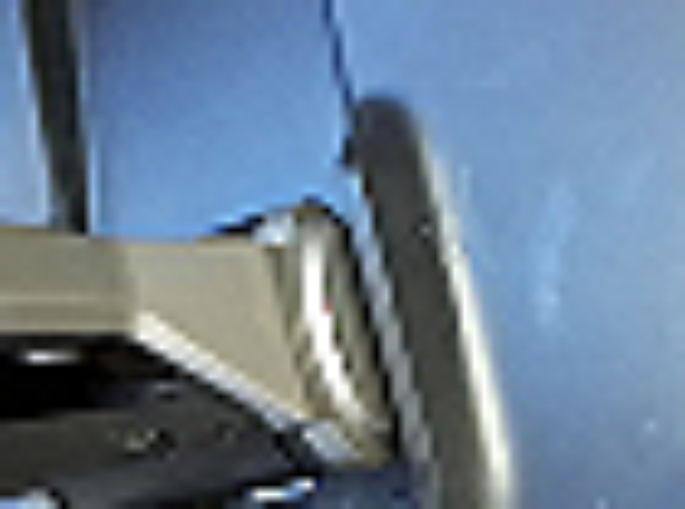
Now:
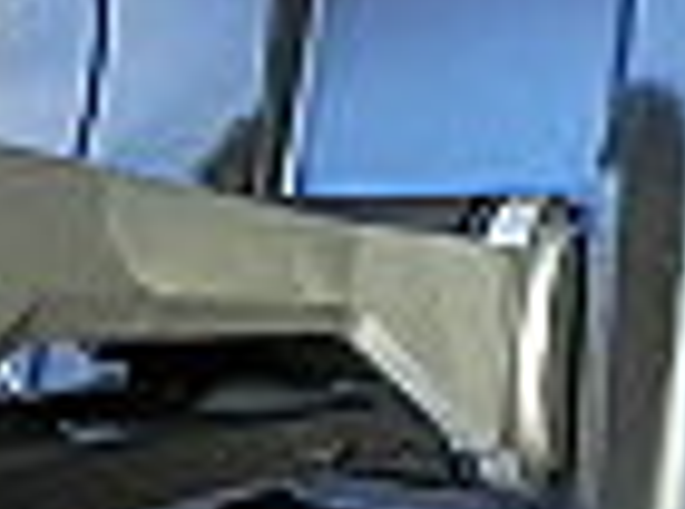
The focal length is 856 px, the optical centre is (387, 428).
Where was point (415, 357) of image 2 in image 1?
[203, 343]
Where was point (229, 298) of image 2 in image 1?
out of view
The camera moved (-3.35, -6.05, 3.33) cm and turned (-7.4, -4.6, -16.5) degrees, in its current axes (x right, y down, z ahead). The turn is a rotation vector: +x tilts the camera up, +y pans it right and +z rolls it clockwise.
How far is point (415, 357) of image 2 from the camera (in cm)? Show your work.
Match in image 1: (203, 343)
Lens distortion: small
Corrected for the turn = (203, 343) rotated by (7.4, 4.6, 16.5) degrees = (317, 193)
Parallax in y = 193 - 357 = -164 px
Pixels from centre = 193 - 428 = -235 px
Depth = (focal length * move down - pixels from centre * move ahead) / parallax = (856 * (-6.05) - (-235) * 3.33) / (-164) = (-5178.8 - (-782.55)) / (-164) = -4396.25 / (-164) = 26.8 cm
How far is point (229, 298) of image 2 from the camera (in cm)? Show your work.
Match in image 1: out of view, so can't triangulate
Estimated depth: about 19.3 cm
